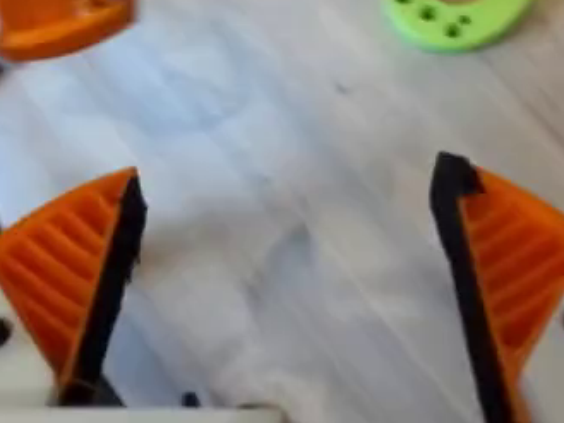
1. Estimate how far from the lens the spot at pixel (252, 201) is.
~16.6 inches
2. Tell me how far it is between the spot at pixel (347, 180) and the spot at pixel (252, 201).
~2.5 inches
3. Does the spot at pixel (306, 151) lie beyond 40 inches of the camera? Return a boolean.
False
